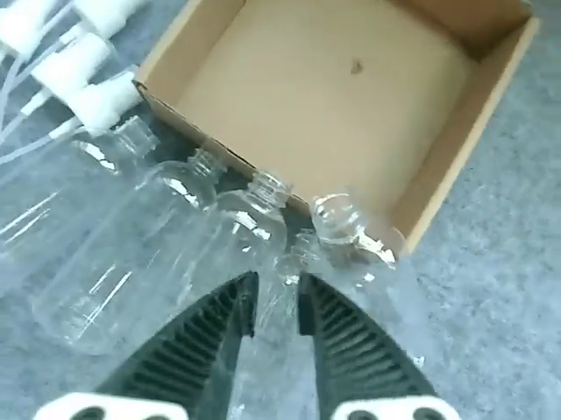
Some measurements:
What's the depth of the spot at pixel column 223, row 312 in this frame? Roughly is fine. 107 millimetres
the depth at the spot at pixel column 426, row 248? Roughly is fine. 229 millimetres
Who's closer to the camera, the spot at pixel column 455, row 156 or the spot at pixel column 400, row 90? the spot at pixel column 455, row 156
